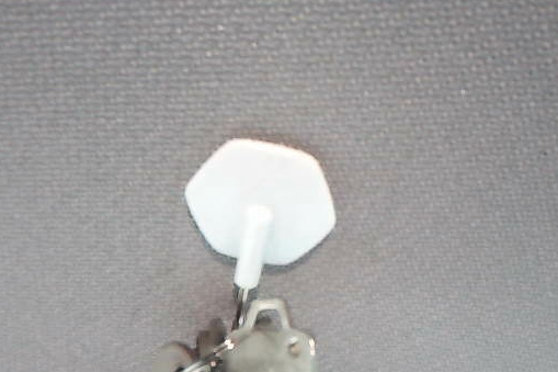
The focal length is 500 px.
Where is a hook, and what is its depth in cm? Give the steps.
Location: (261, 202)
Edge pixels: (224, 144), (299, 257)
Size in pixels = sqrt((299 - 224)**2 + (257 - 144)**2) = 136 px
Actual size ~ 3.2 cm
Distance from the camera = focal length * actual size / size in pixels = 500 * 3.2 / 136 = 11.8 cm
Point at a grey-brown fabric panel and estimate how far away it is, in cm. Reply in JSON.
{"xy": [486, 133], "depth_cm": 10.4}
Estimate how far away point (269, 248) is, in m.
0.118
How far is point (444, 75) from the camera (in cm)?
9.8
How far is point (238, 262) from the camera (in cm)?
11.9
